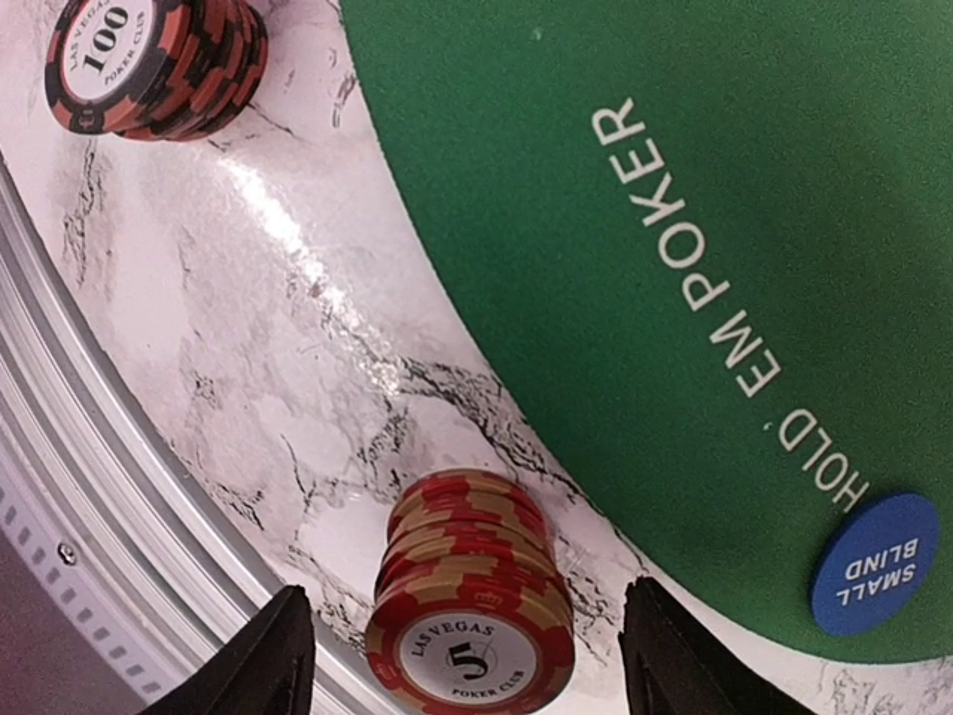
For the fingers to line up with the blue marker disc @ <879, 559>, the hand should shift 0.117 metres right.
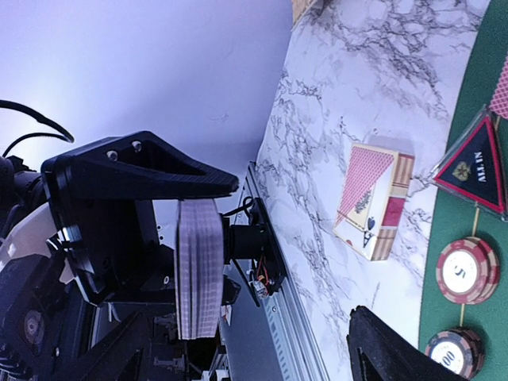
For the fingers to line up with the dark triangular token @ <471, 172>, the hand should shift 0.139 metres right.
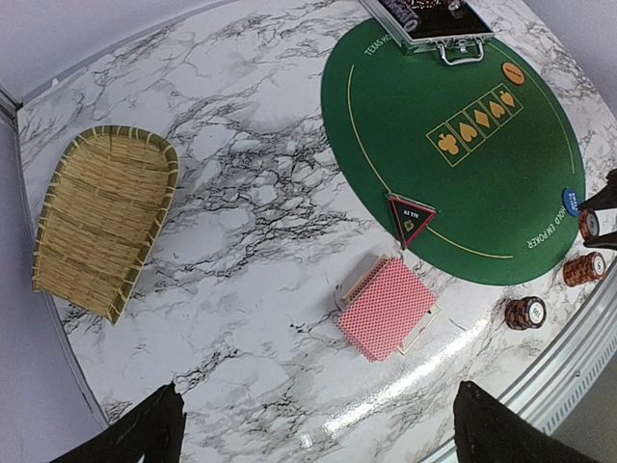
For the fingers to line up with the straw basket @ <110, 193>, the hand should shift 0.242 metres left.
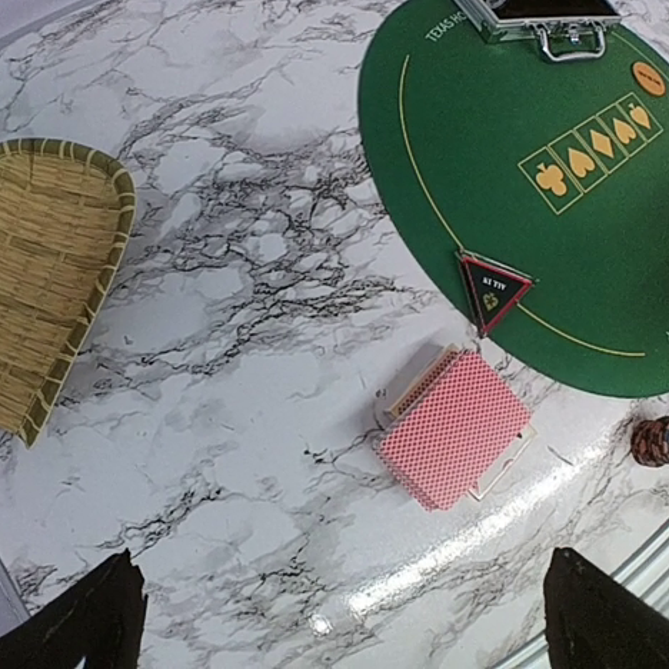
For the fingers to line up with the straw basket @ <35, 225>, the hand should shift 0.233 metres left.
